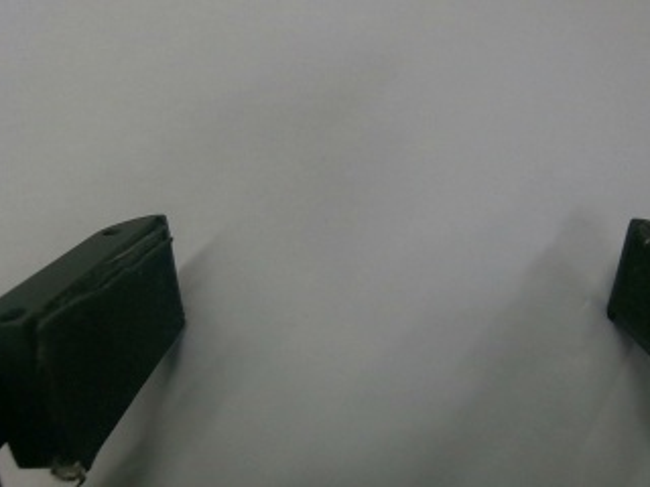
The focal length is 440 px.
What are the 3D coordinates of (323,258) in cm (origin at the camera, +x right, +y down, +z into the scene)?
(0.0, 0.4, 12.1)

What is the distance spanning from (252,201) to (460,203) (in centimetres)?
5.9

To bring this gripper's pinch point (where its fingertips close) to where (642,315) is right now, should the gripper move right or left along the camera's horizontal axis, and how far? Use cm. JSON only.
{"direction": "right", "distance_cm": 4.3}

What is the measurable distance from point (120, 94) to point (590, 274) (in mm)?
148

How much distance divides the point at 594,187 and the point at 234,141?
108mm

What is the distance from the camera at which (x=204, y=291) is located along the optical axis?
0.12 meters

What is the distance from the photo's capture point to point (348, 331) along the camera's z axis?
0.378ft

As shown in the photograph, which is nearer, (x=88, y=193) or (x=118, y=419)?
(x=118, y=419)

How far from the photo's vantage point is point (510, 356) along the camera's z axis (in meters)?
0.11

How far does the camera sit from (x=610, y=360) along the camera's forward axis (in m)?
0.11

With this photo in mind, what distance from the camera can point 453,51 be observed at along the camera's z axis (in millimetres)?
142

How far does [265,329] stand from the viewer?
11.6cm

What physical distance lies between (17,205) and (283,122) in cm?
7.6

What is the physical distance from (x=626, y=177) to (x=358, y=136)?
0.08 meters

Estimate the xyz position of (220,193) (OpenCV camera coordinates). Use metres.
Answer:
(-0.029, -0.014, 0.128)

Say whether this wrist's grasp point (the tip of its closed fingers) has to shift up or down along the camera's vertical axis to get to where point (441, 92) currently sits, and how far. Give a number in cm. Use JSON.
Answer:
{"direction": "up", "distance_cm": 5.0}

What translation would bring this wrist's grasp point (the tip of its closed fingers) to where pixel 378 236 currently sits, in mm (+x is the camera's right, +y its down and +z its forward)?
(-5, -4, 12)

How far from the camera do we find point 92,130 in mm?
136

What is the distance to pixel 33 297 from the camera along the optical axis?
6.6 cm

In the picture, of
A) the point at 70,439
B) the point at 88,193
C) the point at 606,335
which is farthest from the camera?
the point at 88,193

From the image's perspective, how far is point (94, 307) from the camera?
72 millimetres

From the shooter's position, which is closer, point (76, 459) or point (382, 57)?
point (76, 459)

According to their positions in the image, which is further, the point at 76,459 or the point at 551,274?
the point at 551,274

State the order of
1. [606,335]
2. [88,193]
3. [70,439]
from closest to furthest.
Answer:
[70,439]
[606,335]
[88,193]

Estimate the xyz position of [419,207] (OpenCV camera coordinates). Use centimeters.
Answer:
(2.7, -1.0, 12.4)

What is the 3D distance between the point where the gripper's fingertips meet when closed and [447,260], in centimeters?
1.7

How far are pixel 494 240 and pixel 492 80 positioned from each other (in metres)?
0.06
